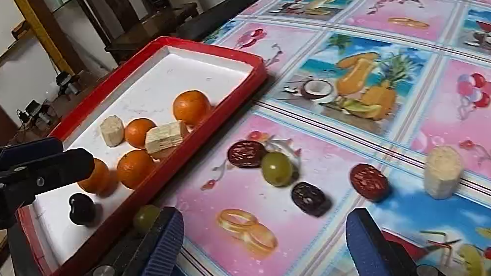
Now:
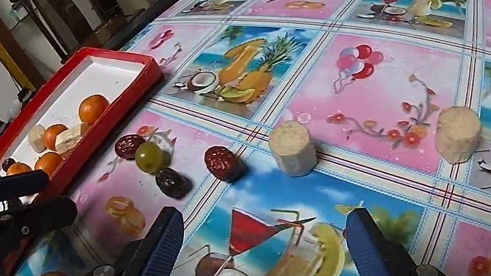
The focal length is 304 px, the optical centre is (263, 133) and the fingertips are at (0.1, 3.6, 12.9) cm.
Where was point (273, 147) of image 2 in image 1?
[432, 171]
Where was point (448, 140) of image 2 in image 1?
out of view
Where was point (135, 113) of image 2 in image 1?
[240, 115]
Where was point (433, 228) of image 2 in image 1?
out of view
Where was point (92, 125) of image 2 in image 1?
[196, 126]
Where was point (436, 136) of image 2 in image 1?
out of view
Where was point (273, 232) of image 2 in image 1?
[424, 254]
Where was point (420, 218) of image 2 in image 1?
out of view
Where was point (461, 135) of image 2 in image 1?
out of view
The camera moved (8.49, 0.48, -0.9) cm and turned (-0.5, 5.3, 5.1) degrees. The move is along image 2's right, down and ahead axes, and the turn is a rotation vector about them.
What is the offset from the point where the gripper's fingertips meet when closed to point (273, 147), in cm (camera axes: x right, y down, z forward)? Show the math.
In image 1: (432, 171)
Lens distortion: too large to triangulate
Estimated depth ≈ 18.4 cm
Right of the camera = (x - centre x) * depth / focal length = (273 - 263) * 18.4 / 304 = 0.6 cm
Down from the camera = (y - centre y) * depth / focal length = (147 - 133) * 18.4 / 304 = 0.8 cm
Offset = (right, down, depth) - fingertips = (0.6, 0.8, 18.4) - (0.1, 3.6, 12.9) = (0.5, -2.8, 5.5) cm
Between the fingers? no
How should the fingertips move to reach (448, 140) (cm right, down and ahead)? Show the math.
In image 1: out of view, so can't triangulate
Estimated depth ≈ 15.7 cm
Right of the camera ≈ 11.1 cm
Down from the camera ≈ 0.4 cm
Offset = (right, down, depth) - fingertips = (11.1, 0.4, 15.7) - (0.1, 3.6, 12.9) = (11.0, -3.2, 2.8) cm
Between the fingers? no
